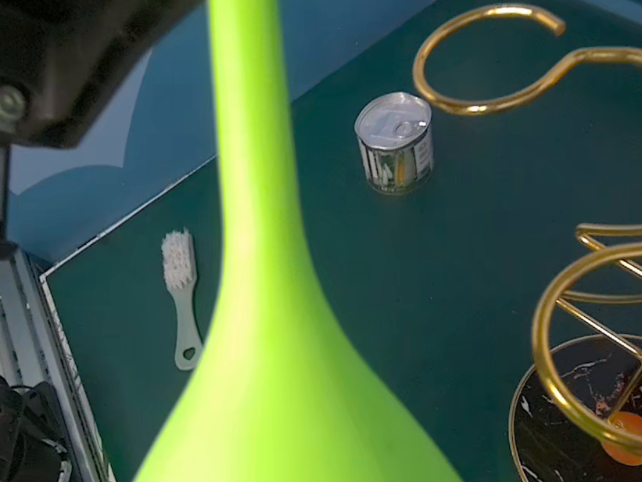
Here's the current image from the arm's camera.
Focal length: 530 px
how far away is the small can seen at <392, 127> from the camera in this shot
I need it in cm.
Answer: Close to 53.1cm.
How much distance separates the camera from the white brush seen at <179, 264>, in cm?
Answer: It's 58.5cm away.
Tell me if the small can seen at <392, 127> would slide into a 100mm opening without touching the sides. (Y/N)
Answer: Y
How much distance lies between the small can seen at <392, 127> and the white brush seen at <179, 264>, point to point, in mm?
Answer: ~264mm
